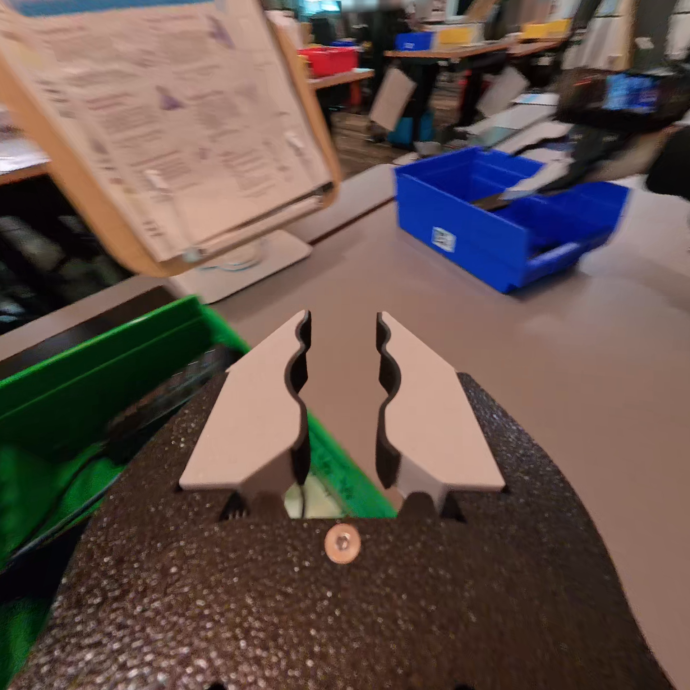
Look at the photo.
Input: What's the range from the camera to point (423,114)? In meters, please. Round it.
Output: 3.11 m.
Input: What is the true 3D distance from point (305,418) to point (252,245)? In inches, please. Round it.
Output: 21 in.
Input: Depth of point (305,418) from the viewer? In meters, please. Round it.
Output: 0.08 m.
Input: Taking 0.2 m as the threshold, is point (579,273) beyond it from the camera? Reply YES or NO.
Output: YES.
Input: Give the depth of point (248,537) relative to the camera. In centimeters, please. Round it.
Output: 5 cm.
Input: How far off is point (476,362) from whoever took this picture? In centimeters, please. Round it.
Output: 35 cm.
